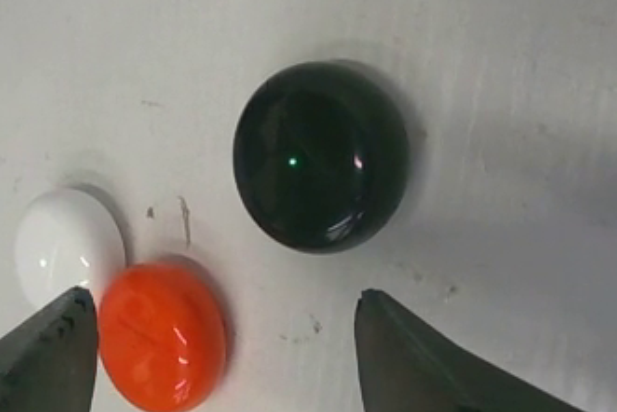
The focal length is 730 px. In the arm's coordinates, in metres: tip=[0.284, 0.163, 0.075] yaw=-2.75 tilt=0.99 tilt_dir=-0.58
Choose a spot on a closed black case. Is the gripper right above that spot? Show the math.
Closed black case: pixel (321, 157)
Where the gripper would land: (370, 264)
Offset right in the picture: about -0.003 m
Offset up in the picture: about 0.028 m
Picture right, in the arm's axes = (cos(yaw), sin(yaw)) = (cos(-2.75), sin(-2.75)) = (-0.924, -0.382)
Picture up, in the arm's axes = (-sin(yaw), cos(yaw)) = (0.382, -0.924)
Move = offset right * picture right + offset up * picture up = -0.003 * (-0.924, -0.382) + 0.028 * (0.382, -0.924) = (0.013, -0.025) m
New position = tip + move = (0.284, 0.163) + (0.013, -0.025) = (0.297, 0.138) m
Length of the move = sqrt(0.013^2 + (-0.025)^2) = 0.028 m
Lined up (within 0.02 m)? 0.028 >= 0.02, so no
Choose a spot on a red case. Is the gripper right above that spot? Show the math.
Red case: pixel (164, 334)
Where the gripper would land: (370, 264)
Offset right in the picture: about -0.059 m
Offset up in the picture: about -0.027 m
Picture right, in the arm's axes = (cos(yaw), sin(yaw)) = (cos(-2.75), sin(-2.75)) = (-0.924, -0.382)
Picture up, in the arm's axes = (-sin(yaw), cos(yaw)) = (0.382, -0.924)
Move = offset right * picture right + offset up * picture up = -0.059 * (-0.924, -0.382) + (-0.027) * (0.382, -0.924) = (0.044, 0.047) m
New position = tip + move = (0.284, 0.163) + (0.044, 0.047) = (0.328, 0.210) m
Length of the move = sqrt(0.044^2 + 0.047^2) = 0.064 m
Lined up (within 0.02 m)? 0.064 >= 0.02, so no
